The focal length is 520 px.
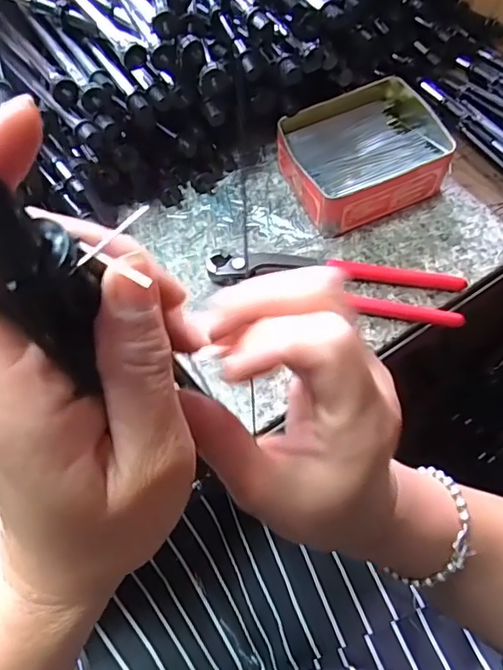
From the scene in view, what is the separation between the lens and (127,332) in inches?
5.17

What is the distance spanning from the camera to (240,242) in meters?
0.437

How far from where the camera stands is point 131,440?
13.4 cm

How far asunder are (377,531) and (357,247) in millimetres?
263

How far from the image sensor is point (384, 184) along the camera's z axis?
0.409 metres

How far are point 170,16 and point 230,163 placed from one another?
128 mm

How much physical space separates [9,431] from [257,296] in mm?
95

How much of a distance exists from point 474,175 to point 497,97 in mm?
80

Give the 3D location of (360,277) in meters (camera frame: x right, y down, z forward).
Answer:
(0.086, -0.045, 0.413)

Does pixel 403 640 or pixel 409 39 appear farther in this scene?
pixel 409 39

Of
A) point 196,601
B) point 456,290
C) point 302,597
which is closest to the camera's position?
point 456,290

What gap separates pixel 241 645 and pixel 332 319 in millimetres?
440

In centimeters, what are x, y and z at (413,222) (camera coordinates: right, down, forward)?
(13.5, -9.4, 43.6)

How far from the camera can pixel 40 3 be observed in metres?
0.417

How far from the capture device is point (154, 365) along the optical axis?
134 mm

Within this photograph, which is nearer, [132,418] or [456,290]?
[132,418]

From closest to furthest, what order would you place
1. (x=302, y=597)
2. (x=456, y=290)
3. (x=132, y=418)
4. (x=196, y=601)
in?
(x=132, y=418), (x=456, y=290), (x=302, y=597), (x=196, y=601)

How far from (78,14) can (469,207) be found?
1.171 ft

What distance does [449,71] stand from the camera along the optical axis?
0.531 meters

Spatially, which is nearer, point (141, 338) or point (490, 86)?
point (141, 338)

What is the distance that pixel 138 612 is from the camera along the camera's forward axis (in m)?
0.461

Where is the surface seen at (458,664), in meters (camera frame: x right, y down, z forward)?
(0.162, 0.258, 0.407)

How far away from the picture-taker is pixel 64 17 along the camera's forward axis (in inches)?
16.50
